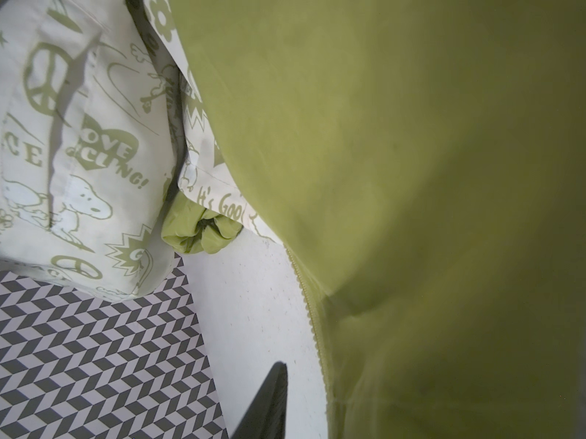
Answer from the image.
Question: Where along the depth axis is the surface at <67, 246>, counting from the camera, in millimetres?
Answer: 171 mm.

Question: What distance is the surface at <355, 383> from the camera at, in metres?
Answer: 0.077 m.

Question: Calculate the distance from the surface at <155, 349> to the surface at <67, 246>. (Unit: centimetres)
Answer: 51.8 cm.

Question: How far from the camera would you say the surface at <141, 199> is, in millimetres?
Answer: 169 mm.

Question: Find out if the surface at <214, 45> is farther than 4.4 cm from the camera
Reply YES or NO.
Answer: YES.

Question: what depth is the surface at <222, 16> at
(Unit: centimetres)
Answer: 9.3 cm.

